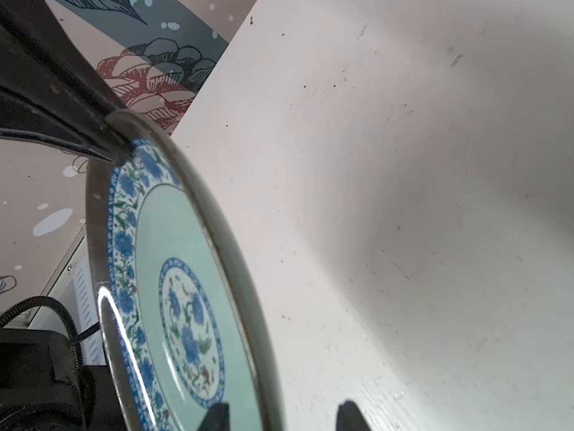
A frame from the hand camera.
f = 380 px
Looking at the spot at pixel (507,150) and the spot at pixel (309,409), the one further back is the spot at pixel (309,409).
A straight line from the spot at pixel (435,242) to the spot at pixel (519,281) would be 5 cm long.
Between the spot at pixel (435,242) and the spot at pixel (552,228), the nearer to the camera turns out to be the spot at pixel (552,228).
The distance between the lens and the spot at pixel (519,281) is 22 cm.
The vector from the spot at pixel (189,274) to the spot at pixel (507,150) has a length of 21 cm.
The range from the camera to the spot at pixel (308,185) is 33 cm.
